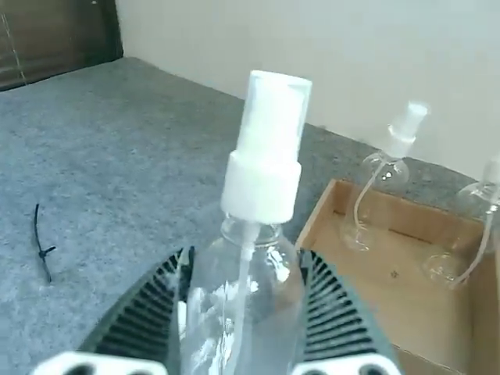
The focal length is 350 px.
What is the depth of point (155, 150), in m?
0.46
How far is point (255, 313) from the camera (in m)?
0.12
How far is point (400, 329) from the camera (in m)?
0.28
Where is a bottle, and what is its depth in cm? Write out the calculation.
Location: (384, 172)
Edge pixels: (361, 165), (405, 183)
Size in the image = sqrt((405 - 361)**2 + (183 - 165)**2) = 48 px
Real size ~ 3.8 cm
Distance from the camera = focal length * real size / size in the image = 350 * 3.8 / 48 = 27.7 cm
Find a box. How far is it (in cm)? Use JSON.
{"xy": [443, 331], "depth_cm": 27.6}
